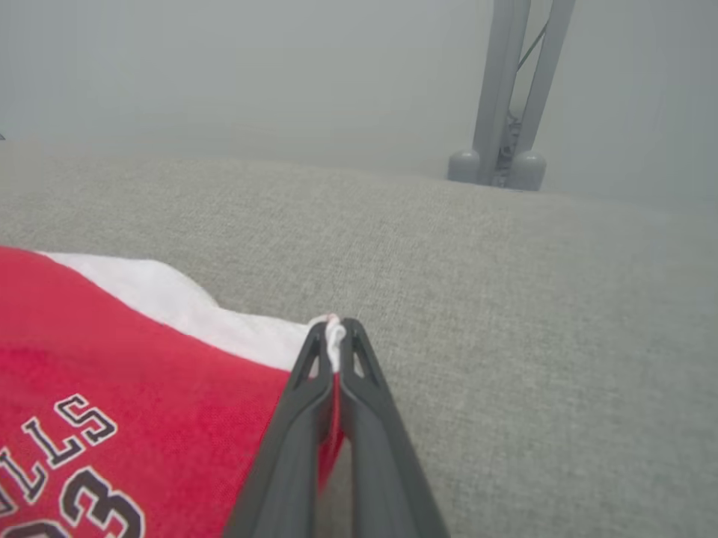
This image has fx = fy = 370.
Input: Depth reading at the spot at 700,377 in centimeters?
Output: 12.6 centimeters.
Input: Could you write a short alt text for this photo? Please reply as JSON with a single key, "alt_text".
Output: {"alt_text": "A gripper pinching the white edge of a red piece of clothing on a grey textured surface"}
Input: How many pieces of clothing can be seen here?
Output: There is one piece of clothing in view.
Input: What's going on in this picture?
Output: A dark gripper is holding the white edge of a red garment with white-outlined black lettering, on a grey textured surface with a pale background and a grey metal stand behind it.
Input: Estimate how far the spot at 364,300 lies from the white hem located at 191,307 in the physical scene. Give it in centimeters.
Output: 7.3 centimeters.
